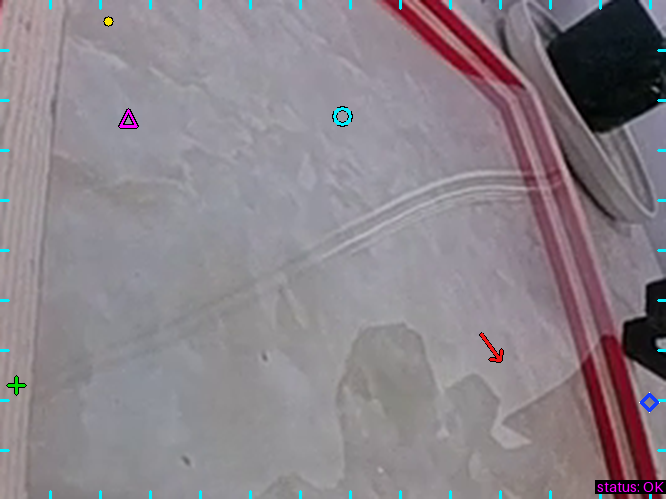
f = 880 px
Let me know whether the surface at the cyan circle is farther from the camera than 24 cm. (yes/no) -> Yes.
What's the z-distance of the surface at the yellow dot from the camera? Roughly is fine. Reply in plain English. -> Roughly 23 cm.
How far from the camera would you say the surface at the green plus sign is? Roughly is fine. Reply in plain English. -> 12 cm.
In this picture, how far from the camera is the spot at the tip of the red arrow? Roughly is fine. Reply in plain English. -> Looks like 32 cm.
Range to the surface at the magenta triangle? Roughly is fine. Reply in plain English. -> Looks like 21 cm.
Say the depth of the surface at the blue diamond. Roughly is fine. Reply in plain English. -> About 48 cm.
